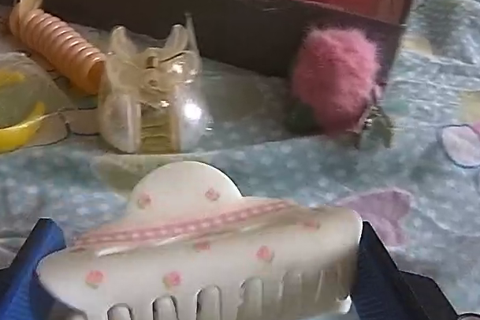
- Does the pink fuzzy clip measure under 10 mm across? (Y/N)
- N
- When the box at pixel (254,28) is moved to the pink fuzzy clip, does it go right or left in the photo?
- Right
